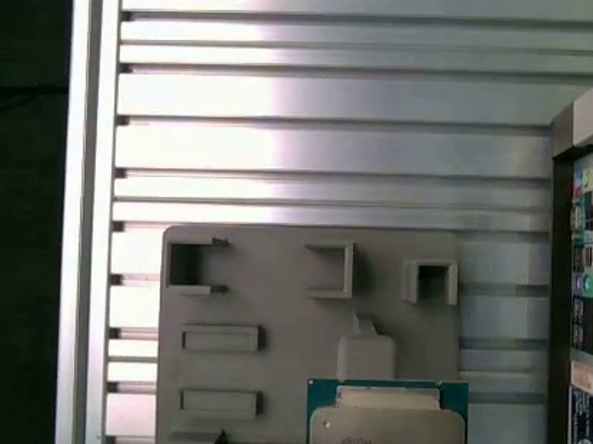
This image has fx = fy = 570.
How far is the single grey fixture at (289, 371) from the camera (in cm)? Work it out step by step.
Physical size ≈ 21.5 cm
Endpoints: (159, 368), (456, 377)
Size in pixels = √((456 − 159)² + (377 − 368)²) = 297 px
Depth = focal length × physical size ÷ size in pixels = 570 × 21.5 ÷ 297 = 41.3 cm
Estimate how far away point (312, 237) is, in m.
0.414
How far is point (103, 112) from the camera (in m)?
0.424
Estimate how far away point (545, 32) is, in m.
0.423
